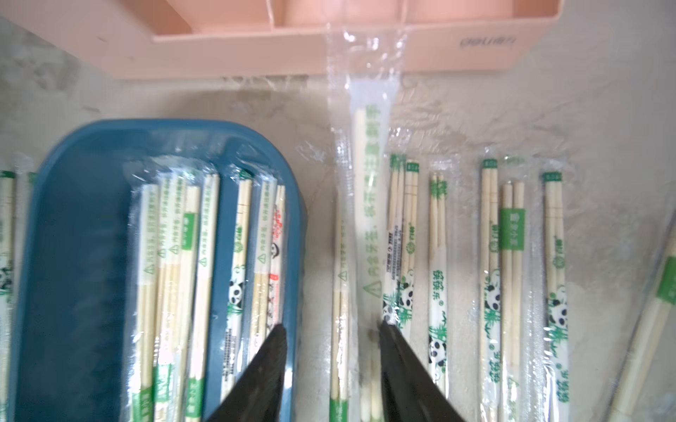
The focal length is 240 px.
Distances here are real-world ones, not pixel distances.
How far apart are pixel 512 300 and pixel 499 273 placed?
0.059ft

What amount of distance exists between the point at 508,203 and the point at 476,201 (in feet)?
0.065

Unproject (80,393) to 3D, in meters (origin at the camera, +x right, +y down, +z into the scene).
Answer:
(-0.178, 0.121, 0.167)

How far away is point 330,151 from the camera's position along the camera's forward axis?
0.619ft

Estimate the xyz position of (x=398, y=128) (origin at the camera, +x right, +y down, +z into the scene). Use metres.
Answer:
(0.050, -0.058, 0.183)

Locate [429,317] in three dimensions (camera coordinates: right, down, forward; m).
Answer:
(0.069, 0.072, 0.170)

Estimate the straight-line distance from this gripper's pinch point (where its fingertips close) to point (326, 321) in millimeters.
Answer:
89

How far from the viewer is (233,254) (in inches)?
7.65

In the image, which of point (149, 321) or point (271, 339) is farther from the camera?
point (149, 321)

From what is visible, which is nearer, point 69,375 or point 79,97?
point 69,375

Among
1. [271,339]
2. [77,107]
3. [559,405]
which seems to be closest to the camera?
[271,339]

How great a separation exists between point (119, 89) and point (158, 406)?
25.6 centimetres

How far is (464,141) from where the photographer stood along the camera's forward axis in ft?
0.581

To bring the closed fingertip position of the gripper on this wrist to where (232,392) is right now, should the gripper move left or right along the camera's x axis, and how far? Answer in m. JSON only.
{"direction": "left", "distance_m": 0.028}

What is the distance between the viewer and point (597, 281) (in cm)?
16.1

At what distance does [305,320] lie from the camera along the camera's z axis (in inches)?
7.13

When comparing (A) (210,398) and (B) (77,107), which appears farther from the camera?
(B) (77,107)

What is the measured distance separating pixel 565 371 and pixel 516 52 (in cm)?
19.8

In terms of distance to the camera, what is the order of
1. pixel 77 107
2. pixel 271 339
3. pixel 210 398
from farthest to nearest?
1. pixel 77 107
2. pixel 210 398
3. pixel 271 339

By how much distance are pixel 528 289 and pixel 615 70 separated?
15.9 cm

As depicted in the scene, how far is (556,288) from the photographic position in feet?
0.526

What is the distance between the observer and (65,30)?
15.3 centimetres

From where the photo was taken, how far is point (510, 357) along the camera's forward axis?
16.1cm

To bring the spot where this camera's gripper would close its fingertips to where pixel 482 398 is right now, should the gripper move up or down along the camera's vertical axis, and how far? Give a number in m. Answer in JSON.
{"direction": "down", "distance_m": 0.070}

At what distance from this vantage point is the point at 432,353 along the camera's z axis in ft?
0.546

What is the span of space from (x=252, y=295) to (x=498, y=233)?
18.8 centimetres

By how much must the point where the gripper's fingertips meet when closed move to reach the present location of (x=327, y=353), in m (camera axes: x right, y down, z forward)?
(-0.005, 0.051, 0.083)
